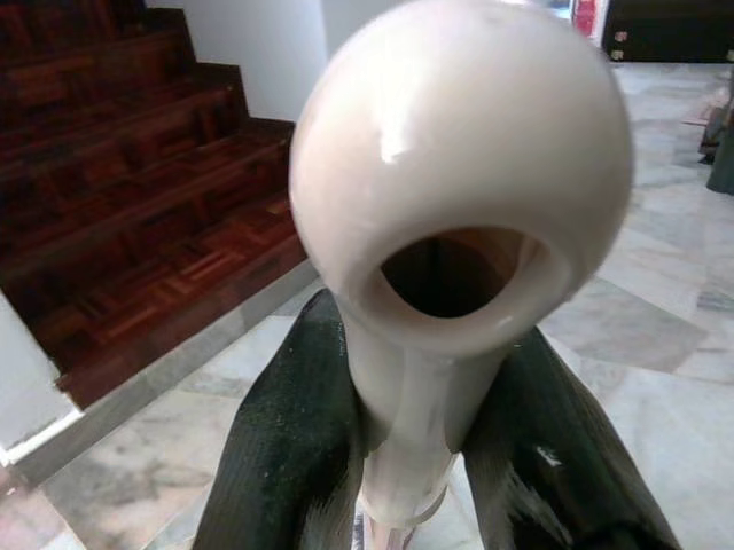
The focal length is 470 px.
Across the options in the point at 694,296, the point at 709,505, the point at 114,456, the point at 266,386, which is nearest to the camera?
the point at 266,386

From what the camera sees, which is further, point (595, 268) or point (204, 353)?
point (204, 353)

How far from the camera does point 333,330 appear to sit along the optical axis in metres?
0.071

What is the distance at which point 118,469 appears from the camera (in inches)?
35.43

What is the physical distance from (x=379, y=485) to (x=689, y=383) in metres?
1.057

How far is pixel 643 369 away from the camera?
3.164 feet

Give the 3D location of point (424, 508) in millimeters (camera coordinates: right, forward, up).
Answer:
(12, 107, -54)

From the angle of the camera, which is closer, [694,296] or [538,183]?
[538,183]

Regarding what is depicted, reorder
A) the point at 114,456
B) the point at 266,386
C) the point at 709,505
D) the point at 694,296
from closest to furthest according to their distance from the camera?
the point at 266,386 → the point at 709,505 → the point at 114,456 → the point at 694,296

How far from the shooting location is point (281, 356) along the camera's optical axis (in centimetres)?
7.7

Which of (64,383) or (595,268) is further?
(64,383)

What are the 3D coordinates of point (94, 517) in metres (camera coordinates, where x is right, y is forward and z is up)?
(-0.494, 0.831, -0.434)

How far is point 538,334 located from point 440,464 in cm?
2.9

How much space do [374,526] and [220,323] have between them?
3.495ft

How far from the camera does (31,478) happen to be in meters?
0.876

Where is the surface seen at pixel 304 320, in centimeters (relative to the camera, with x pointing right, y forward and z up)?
(-1.2, 8.3, -0.8)

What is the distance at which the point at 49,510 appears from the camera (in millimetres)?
850

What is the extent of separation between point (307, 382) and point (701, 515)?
951 millimetres

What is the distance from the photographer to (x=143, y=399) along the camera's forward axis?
1.006 m

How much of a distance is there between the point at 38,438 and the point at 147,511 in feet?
0.832

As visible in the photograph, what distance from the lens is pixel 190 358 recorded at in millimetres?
1075

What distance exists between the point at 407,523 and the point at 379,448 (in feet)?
0.147

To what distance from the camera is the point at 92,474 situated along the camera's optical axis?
2.941ft
